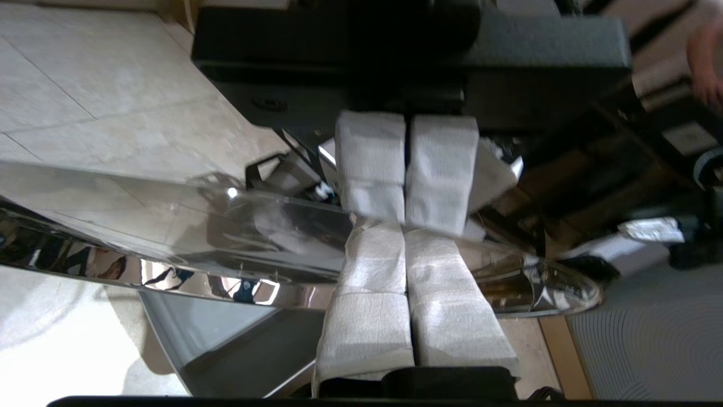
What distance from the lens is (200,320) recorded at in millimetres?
756

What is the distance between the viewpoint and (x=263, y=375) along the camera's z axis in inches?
21.81

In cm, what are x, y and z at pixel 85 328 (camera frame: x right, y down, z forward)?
(-50.5, 22.4, 66.3)

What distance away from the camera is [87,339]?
2.170 feet

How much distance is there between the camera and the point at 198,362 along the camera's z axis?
68.6 centimetres

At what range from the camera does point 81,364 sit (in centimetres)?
64.8

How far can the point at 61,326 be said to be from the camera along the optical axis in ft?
2.12

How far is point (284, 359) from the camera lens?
57.6 cm

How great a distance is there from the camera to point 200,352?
2.387 ft

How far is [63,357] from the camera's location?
638 millimetres

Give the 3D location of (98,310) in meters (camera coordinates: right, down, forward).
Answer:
(-0.494, 0.196, 0.680)
